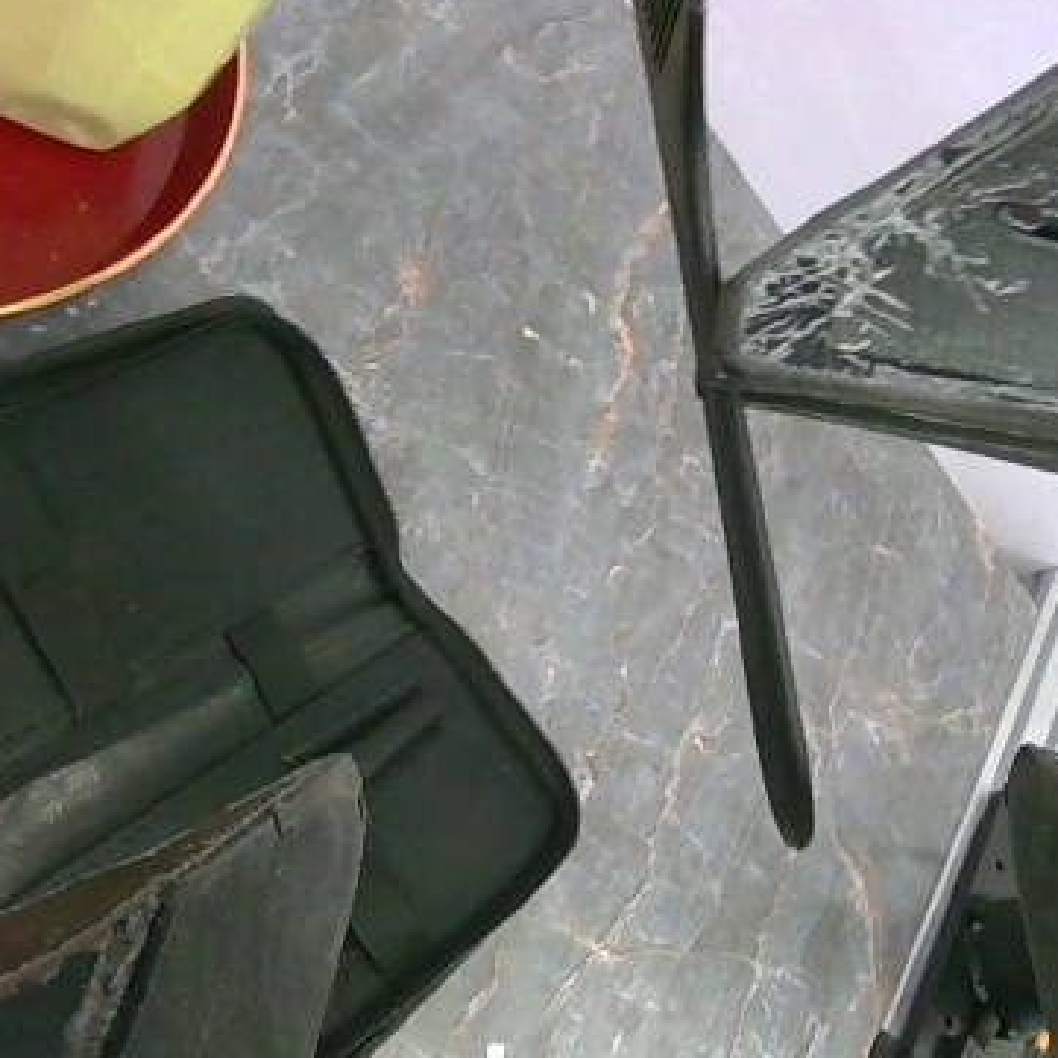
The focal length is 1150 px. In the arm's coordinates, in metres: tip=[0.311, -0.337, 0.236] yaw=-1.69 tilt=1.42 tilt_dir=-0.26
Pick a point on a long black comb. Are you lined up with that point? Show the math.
Long black comb: at (669, 13)
Spot straight below the gripper: (683, 783)
Offset right in the image ≈ -0.044 m
Offset up in the image ≈ 0.058 m
Image right, in the arm's axes = (cos(yaw), sin(yaw)) = (cos(-1.69), sin(-1.69)) = (-0.119, -0.993)
Image up, in the arm's axes = (-sin(yaw), cos(yaw)) = (0.993, -0.119)
Move = offset right × image right + offset up × image up = -0.044 × (-0.119, -0.993) + 0.058 × (0.993, -0.119) = (0.063, 0.037) m
Goal = tip + move = (0.311, -0.337) + (0.063, 0.037) = (0.374, -0.300) m
Distance to move = √(0.063² + 0.037²) = 0.073 m
Lined up (within 0.02 m)? 0.073 ≥ 0.02, so no
